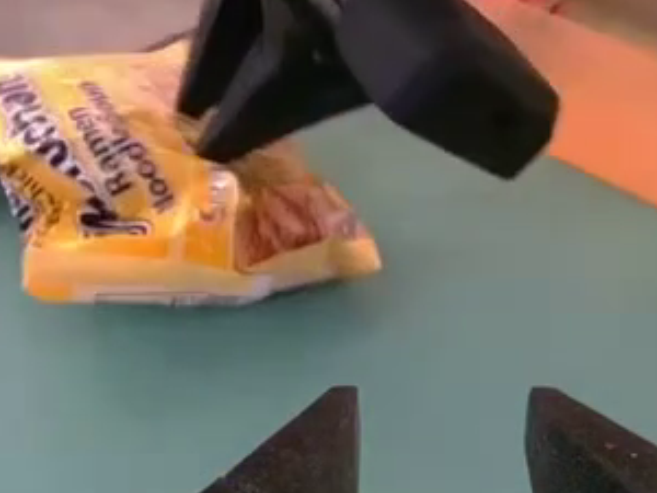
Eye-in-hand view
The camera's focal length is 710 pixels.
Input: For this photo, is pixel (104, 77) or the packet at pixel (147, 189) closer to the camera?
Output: Going with the packet at pixel (147, 189).
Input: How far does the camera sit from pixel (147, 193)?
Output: About 0.242 meters from the camera.
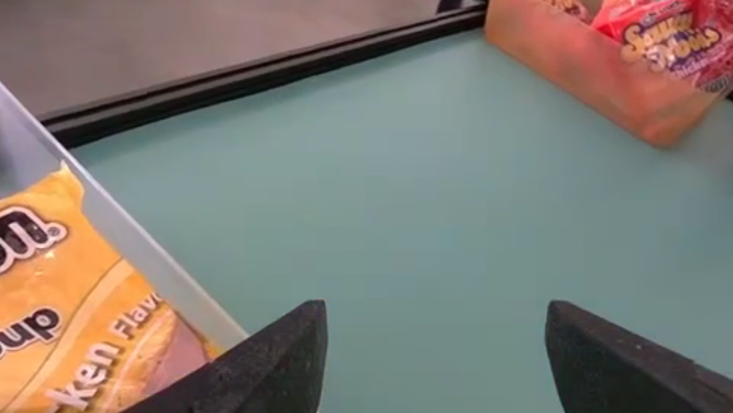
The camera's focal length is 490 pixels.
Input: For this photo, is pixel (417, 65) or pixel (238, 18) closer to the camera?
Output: Going with pixel (417, 65).
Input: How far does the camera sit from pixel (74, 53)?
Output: About 1.827 meters from the camera.
